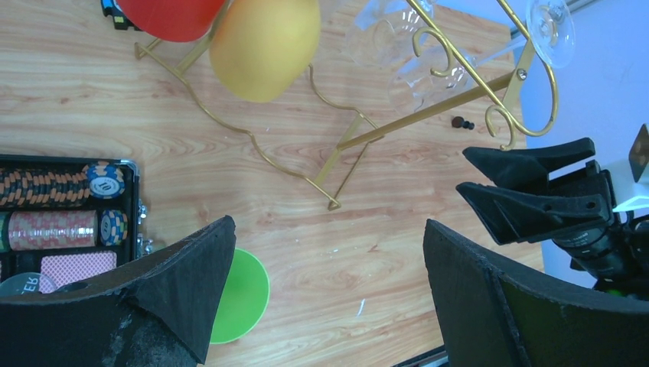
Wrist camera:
Of the poker chip case at pixel (x=48, y=200) and the green cup, the object located farther from the end-effector's fingertips is the poker chip case.
The side of the image the gold rack at pixel (x=510, y=82) must move toward to reach the poker chip case at pixel (x=48, y=200) is the left.
Sliding the gold rack at pixel (x=510, y=82) over to the green cup would move it in the image in this vertical direction: down.
